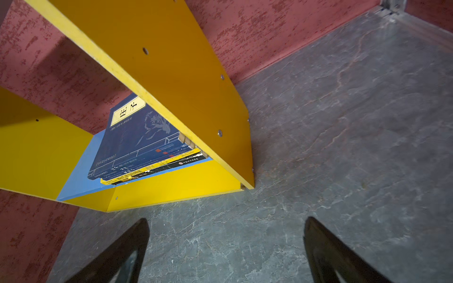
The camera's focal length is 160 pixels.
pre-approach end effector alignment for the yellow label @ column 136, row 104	left 14.8 cm, up 1.2 cm
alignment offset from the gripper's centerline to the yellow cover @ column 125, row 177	left 16.1 cm, down 8.6 cm
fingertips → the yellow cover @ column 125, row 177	23.4 cm
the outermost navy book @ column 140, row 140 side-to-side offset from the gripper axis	left 11.0 cm
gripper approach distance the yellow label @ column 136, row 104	20.8 cm
